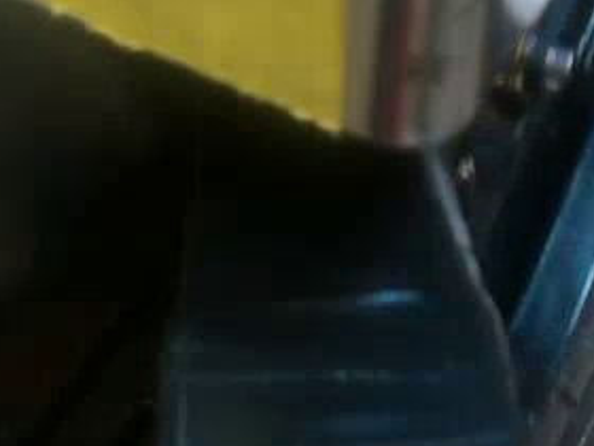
Query: Going by depth from the camera, is the handle @ (334, 408) the nearer one relative to the spot at pixel (556, 438)? Write 1 for yes and 0 for no.
Result: 1
Query: What's the 3D distance the spot at pixel (467, 351) to the handle @ (334, 408) in millimetres?
Result: 12
Query: What's the distance to the spot at pixel (88, 132) from the camera position in millimetres?
Result: 273
Query: Depth reading at the spot at pixel (255, 355) in millimetres?
Result: 97
